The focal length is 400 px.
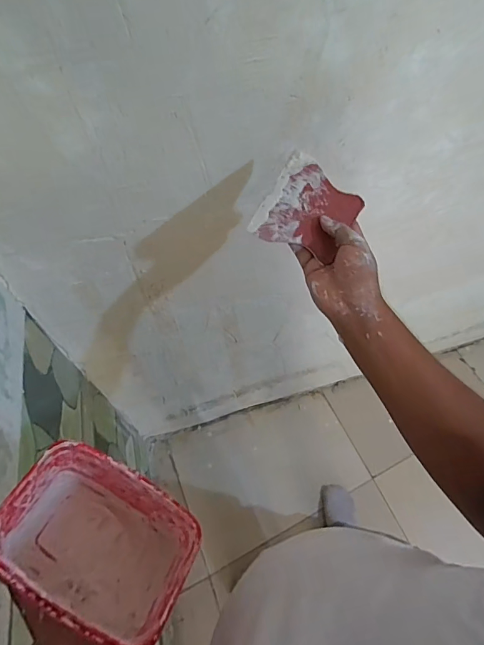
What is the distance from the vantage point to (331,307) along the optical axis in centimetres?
42.1

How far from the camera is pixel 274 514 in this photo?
4.897ft

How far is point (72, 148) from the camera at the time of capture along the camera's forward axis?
1.425 ft

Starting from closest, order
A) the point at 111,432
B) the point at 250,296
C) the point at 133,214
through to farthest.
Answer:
the point at 133,214
the point at 250,296
the point at 111,432

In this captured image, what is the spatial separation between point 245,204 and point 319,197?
14.7cm

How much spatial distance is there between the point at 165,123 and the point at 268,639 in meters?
0.49

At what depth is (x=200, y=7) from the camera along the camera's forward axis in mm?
330

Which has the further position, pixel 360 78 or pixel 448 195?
pixel 448 195

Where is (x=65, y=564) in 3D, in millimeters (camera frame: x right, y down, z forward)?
(-160, 212, 422)

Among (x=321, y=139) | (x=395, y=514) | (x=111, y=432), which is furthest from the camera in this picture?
(x=395, y=514)

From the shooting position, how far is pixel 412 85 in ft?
1.54

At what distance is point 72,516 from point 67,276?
13.91 inches

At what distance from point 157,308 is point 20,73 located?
1.607ft

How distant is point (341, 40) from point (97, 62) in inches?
10.40

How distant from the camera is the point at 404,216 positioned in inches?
28.87

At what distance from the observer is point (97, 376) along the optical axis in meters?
0.98

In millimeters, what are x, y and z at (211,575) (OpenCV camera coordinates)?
(-85, 729, 1368)

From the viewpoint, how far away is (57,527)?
431 mm

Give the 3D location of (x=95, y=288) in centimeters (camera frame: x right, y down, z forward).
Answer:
(-24.7, -6.9, 68.9)

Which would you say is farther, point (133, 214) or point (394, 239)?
point (394, 239)

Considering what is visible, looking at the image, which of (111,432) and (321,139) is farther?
(111,432)

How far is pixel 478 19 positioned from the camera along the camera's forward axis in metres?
0.41

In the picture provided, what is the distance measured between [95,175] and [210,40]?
21.5 centimetres
